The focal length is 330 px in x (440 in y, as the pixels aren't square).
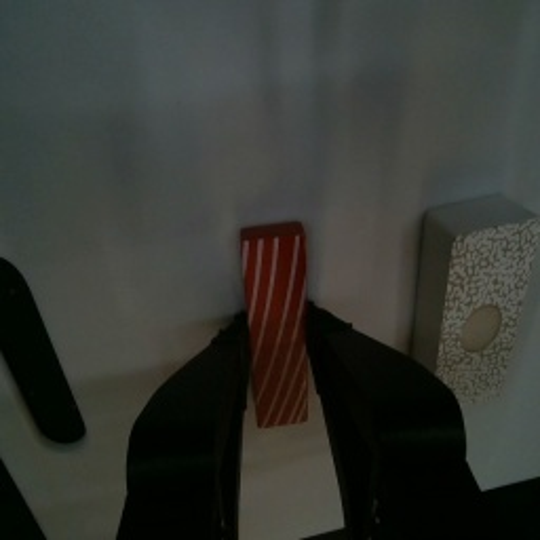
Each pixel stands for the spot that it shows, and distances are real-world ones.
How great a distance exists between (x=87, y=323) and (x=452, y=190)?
0.152 m

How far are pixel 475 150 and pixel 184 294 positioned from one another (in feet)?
0.390

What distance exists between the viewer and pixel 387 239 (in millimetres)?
132

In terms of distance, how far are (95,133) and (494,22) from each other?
0.438 feet

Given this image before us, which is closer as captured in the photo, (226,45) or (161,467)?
(161,467)

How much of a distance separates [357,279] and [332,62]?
6.4cm

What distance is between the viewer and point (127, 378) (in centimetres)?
14.8

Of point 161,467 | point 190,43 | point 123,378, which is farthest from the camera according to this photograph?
point 123,378

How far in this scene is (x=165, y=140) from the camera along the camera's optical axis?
0.112 meters

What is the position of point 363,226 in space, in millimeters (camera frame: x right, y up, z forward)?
(36, 13, 129)

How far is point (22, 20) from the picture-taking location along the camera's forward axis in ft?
0.315

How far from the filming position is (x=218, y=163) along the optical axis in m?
0.116

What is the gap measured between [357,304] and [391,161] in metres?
0.047

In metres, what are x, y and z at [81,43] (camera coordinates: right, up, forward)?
(-0.058, 0.052, 0.099)

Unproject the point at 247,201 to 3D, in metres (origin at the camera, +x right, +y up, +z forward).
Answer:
(-0.009, 0.020, 0.122)

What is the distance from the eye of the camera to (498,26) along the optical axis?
0.352 ft

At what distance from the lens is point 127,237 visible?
12.3 cm

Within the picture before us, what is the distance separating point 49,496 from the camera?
0.170m

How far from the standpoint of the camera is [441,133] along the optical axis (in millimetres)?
118

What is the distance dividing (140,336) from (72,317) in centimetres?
2.7

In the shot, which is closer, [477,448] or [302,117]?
[302,117]

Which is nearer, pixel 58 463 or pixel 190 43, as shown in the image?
pixel 190 43

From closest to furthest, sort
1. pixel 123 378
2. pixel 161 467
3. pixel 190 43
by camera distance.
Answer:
pixel 161 467 → pixel 190 43 → pixel 123 378
